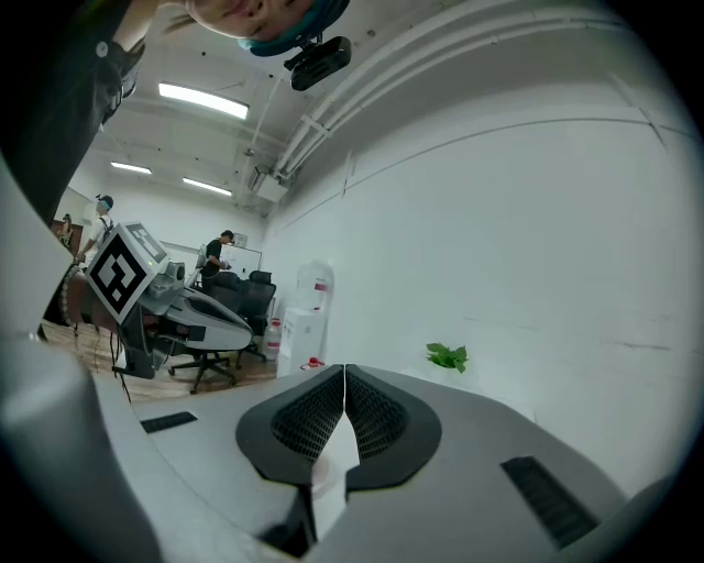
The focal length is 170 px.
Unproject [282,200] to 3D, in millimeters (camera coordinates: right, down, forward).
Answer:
(-1730, -2141, 3865)

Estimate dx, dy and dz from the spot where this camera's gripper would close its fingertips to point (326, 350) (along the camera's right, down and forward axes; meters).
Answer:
(-0.200, 0.550, 1.323)

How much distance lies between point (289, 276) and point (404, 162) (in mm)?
2056

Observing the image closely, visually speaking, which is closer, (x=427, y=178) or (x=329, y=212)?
(x=427, y=178)

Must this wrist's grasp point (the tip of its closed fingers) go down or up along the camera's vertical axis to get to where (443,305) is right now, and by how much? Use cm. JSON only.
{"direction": "down", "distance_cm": 5.5}

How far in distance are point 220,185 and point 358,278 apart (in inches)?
186.97

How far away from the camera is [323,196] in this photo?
203.5 centimetres

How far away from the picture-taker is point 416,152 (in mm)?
1013

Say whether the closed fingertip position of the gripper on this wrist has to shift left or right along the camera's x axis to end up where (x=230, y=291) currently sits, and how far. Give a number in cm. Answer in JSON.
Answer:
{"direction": "left", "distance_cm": 121.9}

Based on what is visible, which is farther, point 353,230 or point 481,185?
point 353,230

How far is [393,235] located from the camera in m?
1.084

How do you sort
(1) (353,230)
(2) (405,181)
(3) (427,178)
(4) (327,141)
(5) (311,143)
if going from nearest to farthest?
(3) (427,178), (2) (405,181), (1) (353,230), (5) (311,143), (4) (327,141)

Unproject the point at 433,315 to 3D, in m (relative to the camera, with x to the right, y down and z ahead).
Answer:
(0.434, 0.162, 0.789)

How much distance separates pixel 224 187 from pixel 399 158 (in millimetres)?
4604

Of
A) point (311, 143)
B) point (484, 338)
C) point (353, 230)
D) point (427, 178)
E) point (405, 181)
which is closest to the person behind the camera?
point (484, 338)

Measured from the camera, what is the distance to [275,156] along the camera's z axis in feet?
8.627

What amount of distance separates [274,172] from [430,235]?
2940 millimetres

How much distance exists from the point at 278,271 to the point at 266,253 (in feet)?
4.535

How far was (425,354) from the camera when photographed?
0.780 metres

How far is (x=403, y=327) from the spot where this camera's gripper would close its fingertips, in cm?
89.2

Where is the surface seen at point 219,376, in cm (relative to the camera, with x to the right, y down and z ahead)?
(-146.9, 105.8, 145.0)

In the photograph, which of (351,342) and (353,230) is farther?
(353,230)

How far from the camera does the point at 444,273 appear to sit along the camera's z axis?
2.562ft

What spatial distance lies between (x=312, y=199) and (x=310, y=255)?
973 mm

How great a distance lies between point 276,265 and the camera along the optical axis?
3058 millimetres

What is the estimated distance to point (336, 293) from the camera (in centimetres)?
146.1

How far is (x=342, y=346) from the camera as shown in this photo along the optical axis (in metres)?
1.275
